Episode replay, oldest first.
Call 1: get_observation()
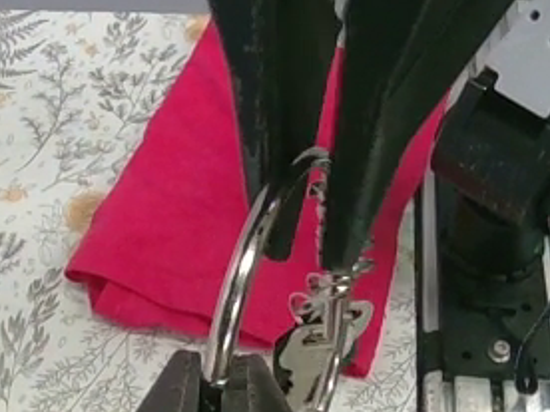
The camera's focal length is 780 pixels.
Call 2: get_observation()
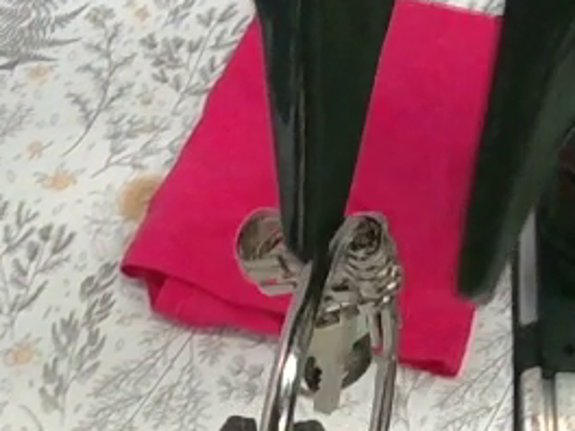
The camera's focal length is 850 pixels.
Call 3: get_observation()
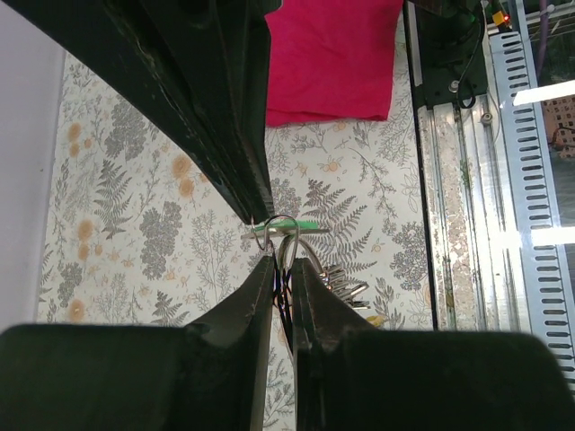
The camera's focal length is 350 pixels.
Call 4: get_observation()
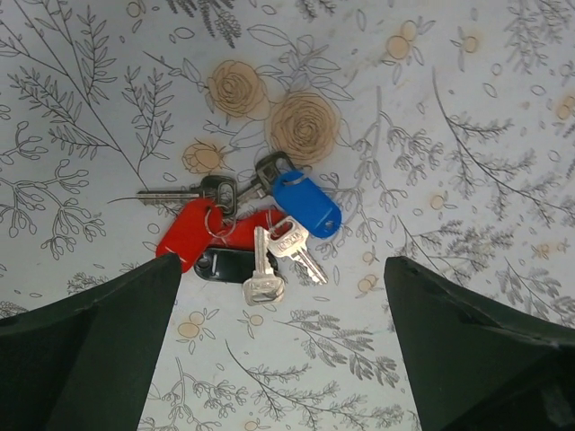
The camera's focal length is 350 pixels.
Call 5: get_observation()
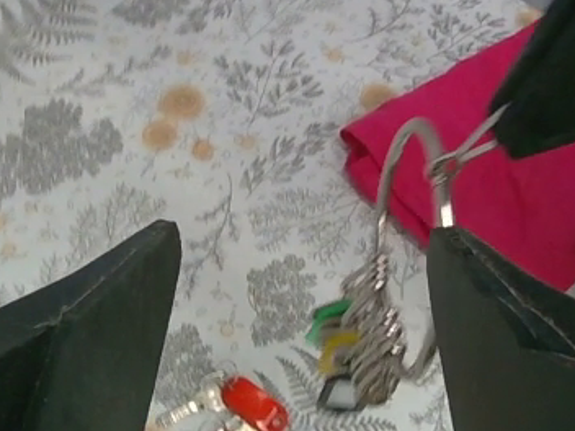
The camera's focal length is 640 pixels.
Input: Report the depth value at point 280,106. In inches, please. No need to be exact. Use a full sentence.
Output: Seen from the camera, point 280,106 lies at a depth of 22 inches.
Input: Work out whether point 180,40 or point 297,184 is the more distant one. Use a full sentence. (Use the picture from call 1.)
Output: Measured from the camera, the farther of point 180,40 and point 297,184 is point 180,40.
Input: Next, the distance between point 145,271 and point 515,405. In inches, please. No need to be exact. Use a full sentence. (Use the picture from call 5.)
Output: The distance from point 145,271 to point 515,405 is 3 inches.
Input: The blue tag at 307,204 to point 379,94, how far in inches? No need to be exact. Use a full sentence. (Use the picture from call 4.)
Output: distance from the blue tag at 307,204 to point 379,94 is roughly 3 inches
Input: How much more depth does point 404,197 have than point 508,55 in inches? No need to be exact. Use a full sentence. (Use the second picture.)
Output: Along the optical axis, point 404,197 is offset behind point 508,55 by 17 inches.
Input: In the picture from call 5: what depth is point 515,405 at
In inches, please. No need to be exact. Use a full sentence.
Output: Point 515,405 appears at a camera distance of 4 inches.
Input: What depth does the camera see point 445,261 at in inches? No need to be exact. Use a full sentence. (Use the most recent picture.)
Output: From the lens, point 445,261 is about 5 inches away.
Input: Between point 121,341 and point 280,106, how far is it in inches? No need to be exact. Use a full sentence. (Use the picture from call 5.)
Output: In the real scene, point 280,106 and point 121,341 are separated by 19 inches, point to point.
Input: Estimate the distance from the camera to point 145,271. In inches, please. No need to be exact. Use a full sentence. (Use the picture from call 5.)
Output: In camera coordinates, point 145,271 has a depth of 5 inches.
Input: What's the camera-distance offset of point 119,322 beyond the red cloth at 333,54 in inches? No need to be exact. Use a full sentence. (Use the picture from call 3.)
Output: The additional distance from the camera to point 119,322, beyond the red cloth at 333,54, is 4 inches.
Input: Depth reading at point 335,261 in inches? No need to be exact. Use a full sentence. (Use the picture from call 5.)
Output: By my estimate, point 335,261 is 19 inches from the camera.
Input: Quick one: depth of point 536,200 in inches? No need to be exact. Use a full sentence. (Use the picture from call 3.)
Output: Point 536,200 sits 15 inches from the camera.
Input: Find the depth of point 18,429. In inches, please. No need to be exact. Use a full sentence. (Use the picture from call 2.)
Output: Point 18,429 appears at a camera distance of 19 inches.
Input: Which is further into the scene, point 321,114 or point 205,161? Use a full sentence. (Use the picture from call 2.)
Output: Between point 205,161 and point 321,114, the one that lies farther from the camera is point 205,161.
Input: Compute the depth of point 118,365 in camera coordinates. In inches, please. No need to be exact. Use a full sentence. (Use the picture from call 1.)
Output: Point 118,365 has a depth from the camera of 20 inches.
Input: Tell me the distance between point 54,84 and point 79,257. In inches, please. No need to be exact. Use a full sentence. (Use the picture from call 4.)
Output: Point 54,84 and point 79,257 are 4 inches apart.
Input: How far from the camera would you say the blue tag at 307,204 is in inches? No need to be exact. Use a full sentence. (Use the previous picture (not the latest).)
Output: The photo places the blue tag at 307,204 at a depth of 8 inches.
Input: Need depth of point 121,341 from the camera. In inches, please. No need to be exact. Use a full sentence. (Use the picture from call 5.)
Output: Point 121,341 lies at roughly 4 inches from the camera.
